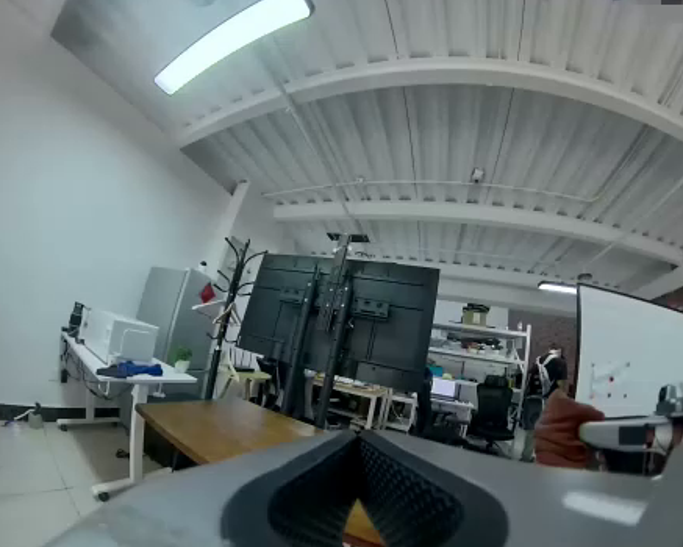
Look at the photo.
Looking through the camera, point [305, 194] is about 292.2 centimetres away.
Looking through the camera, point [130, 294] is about 172.0 centimetres away.
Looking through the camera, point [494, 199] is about 213.3 centimetres away.
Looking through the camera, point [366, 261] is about 139.8 centimetres away.
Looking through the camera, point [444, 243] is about 313.9 centimetres away.
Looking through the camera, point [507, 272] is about 322.6 centimetres away.
